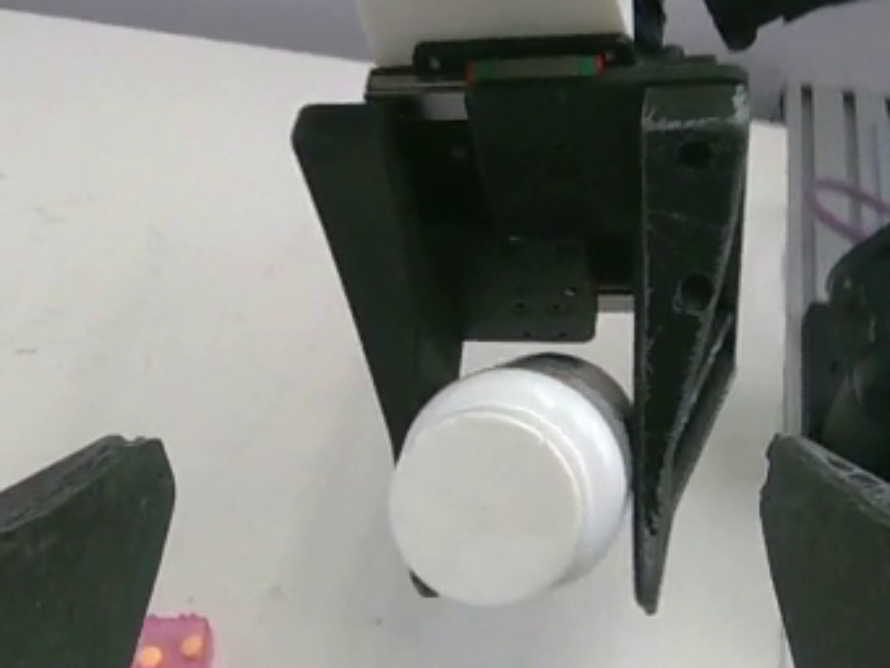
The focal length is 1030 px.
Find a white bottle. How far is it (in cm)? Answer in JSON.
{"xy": [512, 481], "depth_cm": 19.9}
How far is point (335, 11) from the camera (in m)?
0.755
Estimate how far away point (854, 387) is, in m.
0.447
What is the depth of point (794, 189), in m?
0.660
